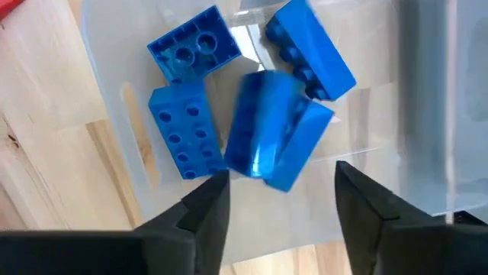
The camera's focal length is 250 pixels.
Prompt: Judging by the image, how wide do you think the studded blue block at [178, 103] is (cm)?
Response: about 3 centimetres

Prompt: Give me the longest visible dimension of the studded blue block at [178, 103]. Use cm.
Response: about 6 centimetres

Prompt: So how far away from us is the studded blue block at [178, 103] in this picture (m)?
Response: about 0.14 metres

